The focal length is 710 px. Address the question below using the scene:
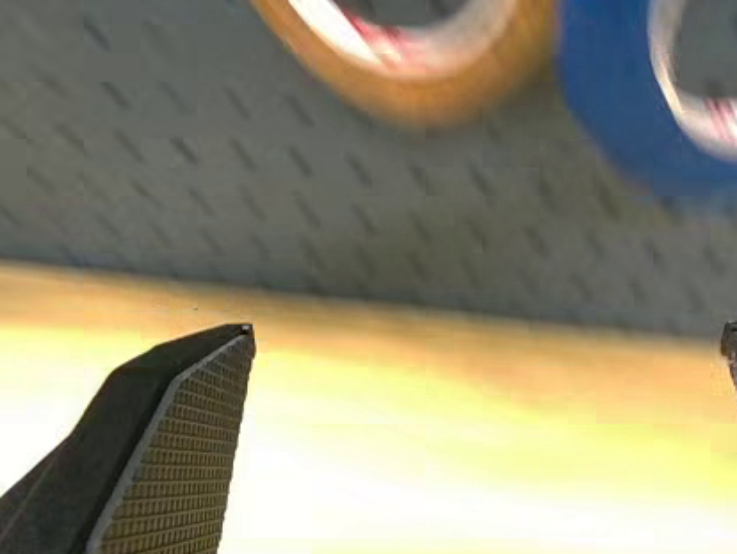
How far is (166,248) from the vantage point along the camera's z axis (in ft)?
1.127

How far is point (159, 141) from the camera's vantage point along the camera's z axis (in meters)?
0.299

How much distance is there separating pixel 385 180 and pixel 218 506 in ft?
0.690

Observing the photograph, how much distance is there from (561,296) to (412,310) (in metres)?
0.071

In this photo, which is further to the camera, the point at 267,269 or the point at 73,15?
the point at 267,269

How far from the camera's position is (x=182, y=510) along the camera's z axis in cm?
7.6

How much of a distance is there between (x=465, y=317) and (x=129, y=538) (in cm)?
21.9

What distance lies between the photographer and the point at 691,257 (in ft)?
0.903

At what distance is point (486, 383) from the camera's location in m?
0.274

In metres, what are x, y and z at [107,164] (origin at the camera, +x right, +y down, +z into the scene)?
(-0.114, -0.049, 0.315)

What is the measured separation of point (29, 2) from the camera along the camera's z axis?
26.3 cm

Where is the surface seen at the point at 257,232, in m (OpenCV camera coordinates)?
(-0.050, -0.020, 0.323)

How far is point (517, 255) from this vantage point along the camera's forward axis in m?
0.296

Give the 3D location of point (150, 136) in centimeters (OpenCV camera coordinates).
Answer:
(-9.0, -5.8, 29.8)

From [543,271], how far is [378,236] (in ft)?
0.240

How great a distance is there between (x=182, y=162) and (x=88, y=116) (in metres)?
0.042

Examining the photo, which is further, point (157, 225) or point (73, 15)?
point (157, 225)

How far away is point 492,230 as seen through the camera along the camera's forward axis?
29.1 centimetres

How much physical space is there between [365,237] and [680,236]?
131 mm

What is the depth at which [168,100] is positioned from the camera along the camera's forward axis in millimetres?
281
